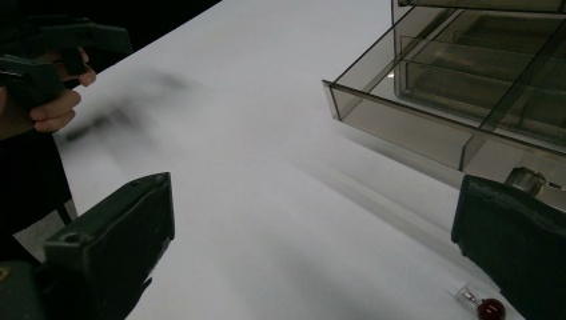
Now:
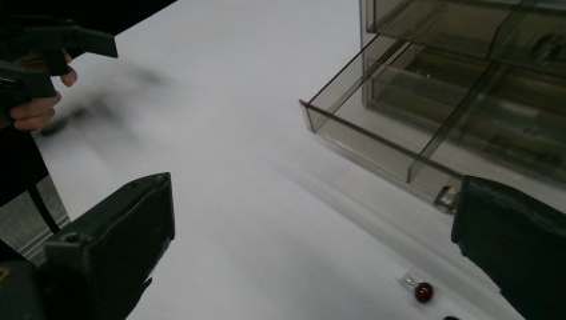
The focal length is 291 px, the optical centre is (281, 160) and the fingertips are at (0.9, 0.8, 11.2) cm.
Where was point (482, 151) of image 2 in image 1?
[549, 137]
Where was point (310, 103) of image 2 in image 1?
[336, 82]
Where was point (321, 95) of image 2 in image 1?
[349, 72]
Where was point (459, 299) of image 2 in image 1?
out of view
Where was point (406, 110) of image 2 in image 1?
[449, 94]
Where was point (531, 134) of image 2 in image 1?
out of view
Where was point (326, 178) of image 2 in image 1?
[355, 174]
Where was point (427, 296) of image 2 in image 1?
[497, 317]
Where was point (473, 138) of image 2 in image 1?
[535, 122]
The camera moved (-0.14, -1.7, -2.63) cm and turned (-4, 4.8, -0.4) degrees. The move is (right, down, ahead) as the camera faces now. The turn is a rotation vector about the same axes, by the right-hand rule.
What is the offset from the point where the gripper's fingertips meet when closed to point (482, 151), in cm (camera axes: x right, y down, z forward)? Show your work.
Same point in image 1: (549, 137)
Lens distortion: small
Without the rotation = (549, 137) rotated by (4, -4.8, 0.4) degrees = (509, 120)
Disparity in y = 120 - 151 = -31 px
Pixels from centre = 120 - 160 = -40 px
Depth = (focal length * move down - pixels from centre * move ahead) / disparity = (291 * (-1.7) - (-40) * (-2.63)) / (-31) = (-494.7 - 105.2) / (-31) = -599.9 / (-31) = 19.4 cm
Right of the camera = (x - centre x) * depth / focal length = (482 - 281) * 19.4 / 291 = 13.4 cm
Down from the camera = (y - centre y) * depth / focal length = (151 - 160) * 19.4 / 291 = -0.6 cm
From the fingertips = (right, down, depth) - fingertips = (13.4, -0.6, 19.4) - (0.9, 0.8, 11.2) = (12.5, -1.4, 8.2) cm
Would closing now pinch that exact spot? no
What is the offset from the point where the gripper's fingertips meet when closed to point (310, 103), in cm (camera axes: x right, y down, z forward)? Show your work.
Same point in image 1: (336, 82)
Lens distortion: small
Without the rotation = (336, 82) rotated by (4, -4.8, 0.4) degrees = (313, 61)
Disparity in y = 61 - 103 = -42 px
Pixels from centre = 61 - 160 = -99 px
Depth = (focal length * move down - pixels from centre * move ahead) / disparity = (291 * (-1.7) - (-99) * (-2.63)) / (-42) = (-494.7 - 260.37) / (-42) = -755.07 / (-42) = 18.0 cm
Right of the camera = (x - centre x) * depth / focal length = (310 - 281) * 18.0 / 291 = 1.8 cm
Down from the camera = (y - centre y) * depth / focal length = (103 - 160) * 18.0 / 291 = -3.5 cm
From the fingertips = (right, down, depth) - fingertips = (1.8, -3.5, 18.0) - (0.9, 0.8, 11.2) = (0.9, -4.3, 6.8) cm
Would closing now pinch that exact spot? no
